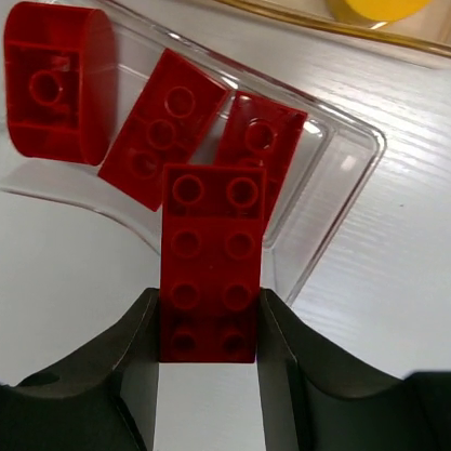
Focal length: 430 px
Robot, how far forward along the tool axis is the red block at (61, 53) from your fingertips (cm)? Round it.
7
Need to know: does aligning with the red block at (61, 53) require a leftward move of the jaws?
Yes.
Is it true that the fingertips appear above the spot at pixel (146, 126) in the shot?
No.
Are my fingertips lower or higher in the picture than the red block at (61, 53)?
Lower.
